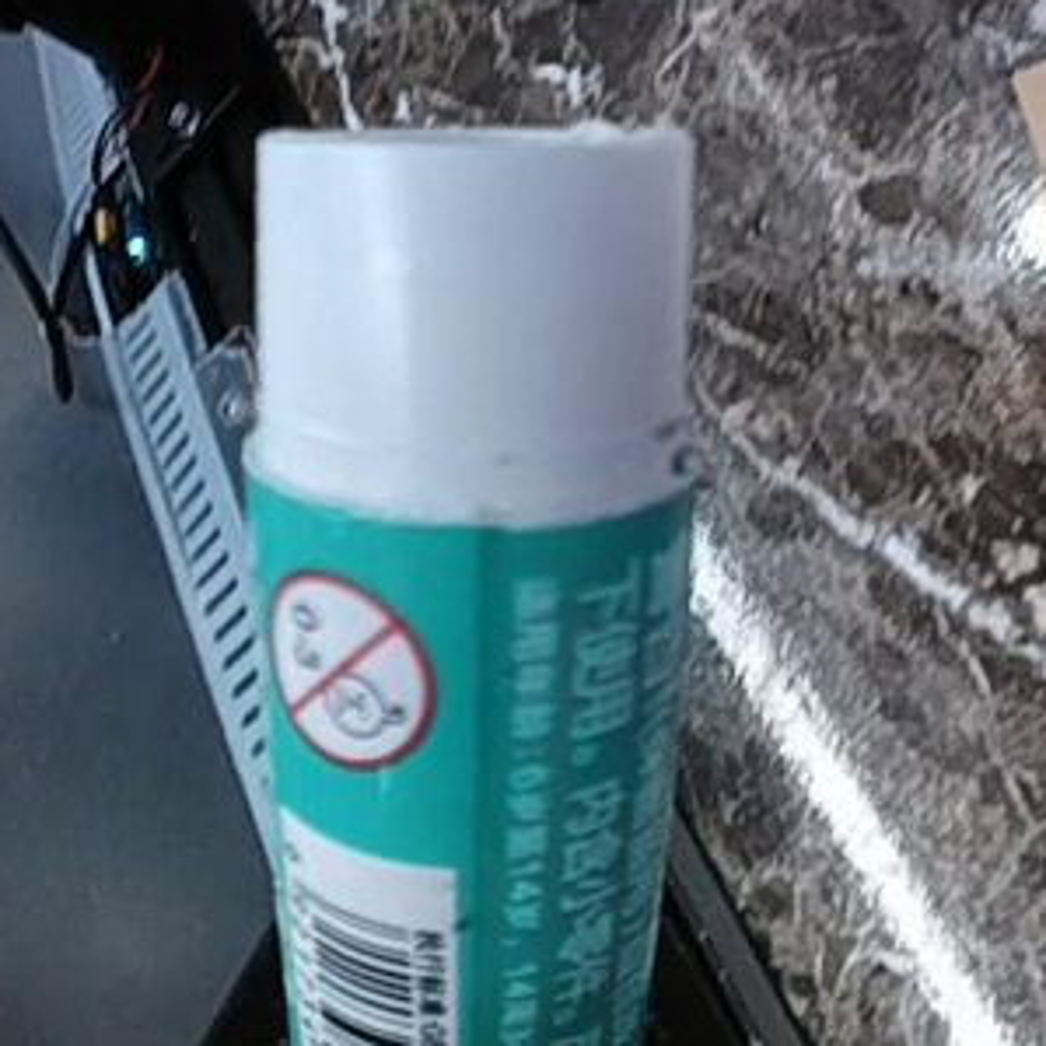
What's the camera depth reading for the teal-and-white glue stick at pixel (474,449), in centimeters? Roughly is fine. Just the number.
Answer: 5
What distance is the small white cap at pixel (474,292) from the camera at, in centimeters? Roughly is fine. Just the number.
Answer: 5
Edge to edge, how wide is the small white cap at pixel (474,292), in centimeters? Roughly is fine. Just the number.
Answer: 2
